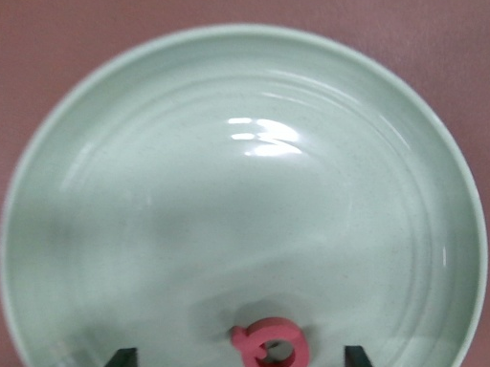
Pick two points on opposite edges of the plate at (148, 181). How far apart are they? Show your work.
Actual size: about 19.0 cm
Edge pixels: (0, 236), (485, 236)
Size in pixels = 485 - 0 = 485 px
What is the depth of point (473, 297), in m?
0.15
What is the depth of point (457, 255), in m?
0.15
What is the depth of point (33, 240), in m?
0.15
